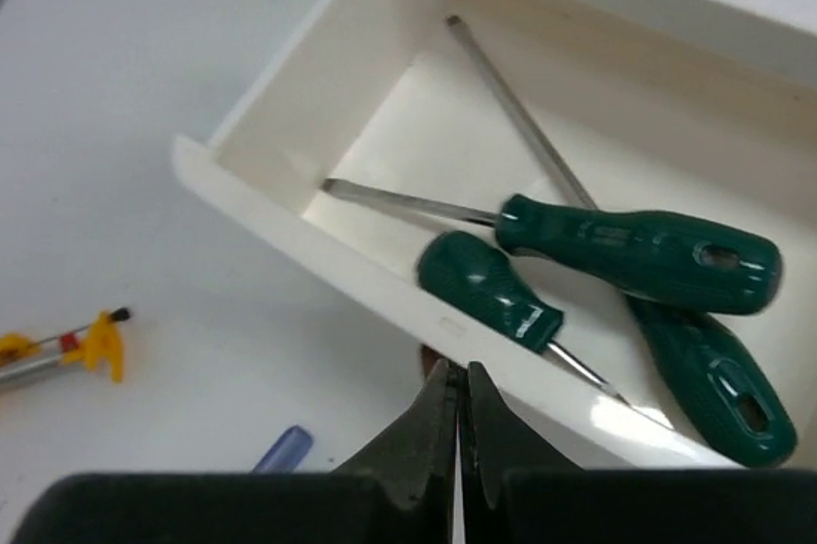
Could you tell me whether the dark green screwdriver handle at (662, 256) would fit into a gap 1 cm wide? (yes/no)
No
What is the real-world size of the dark green screwdriver handle at (662, 256) at its longest? Tell me briefly.
A ruler laid along the dark green screwdriver handle at (662, 256) would read about 9.6 cm.
From the camera, how far is the dark green screwdriver handle at (662, 256)? Tell me briefly.
The dark green screwdriver handle at (662, 256) lies at roughly 18.9 cm from the camera.
